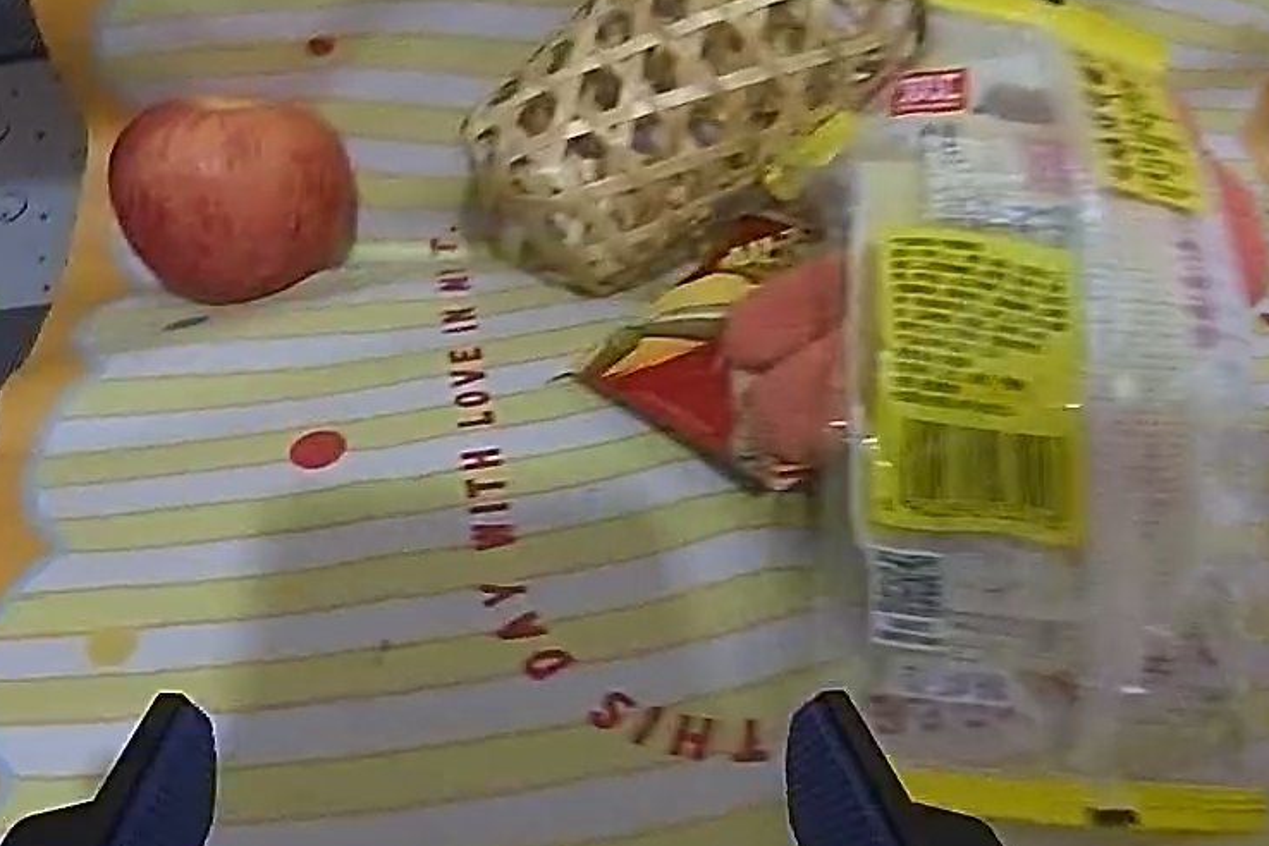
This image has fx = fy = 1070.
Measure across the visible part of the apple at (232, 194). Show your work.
Physical size: about 6.5 cm
Edge pixels: (232, 98), (232, 301)
Size in pixels = 301 - 98 = 203 px
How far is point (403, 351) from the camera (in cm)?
31.0
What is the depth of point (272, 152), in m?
0.315
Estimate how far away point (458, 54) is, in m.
0.345
